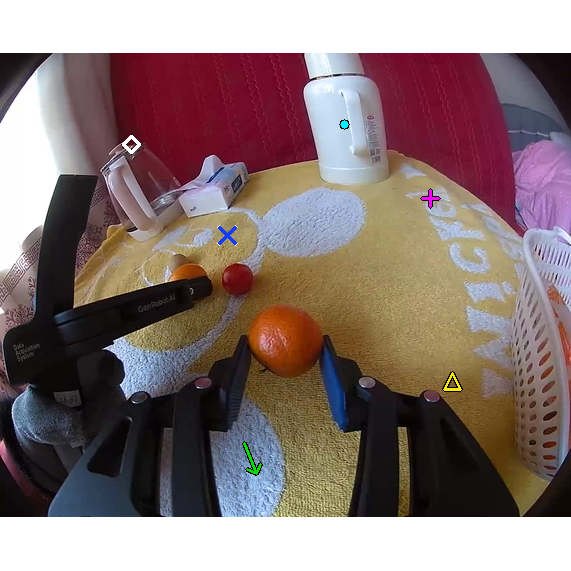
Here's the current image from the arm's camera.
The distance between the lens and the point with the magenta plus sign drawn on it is 23.3 cm.
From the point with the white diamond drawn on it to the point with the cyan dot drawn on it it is 95.7 cm.
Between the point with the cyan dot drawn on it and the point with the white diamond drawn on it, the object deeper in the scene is the point with the white diamond drawn on it.
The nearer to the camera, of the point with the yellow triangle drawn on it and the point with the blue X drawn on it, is the point with the yellow triangle drawn on it.
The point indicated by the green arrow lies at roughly 9.3 cm from the camera.
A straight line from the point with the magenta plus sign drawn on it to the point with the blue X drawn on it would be 28.0 cm long.
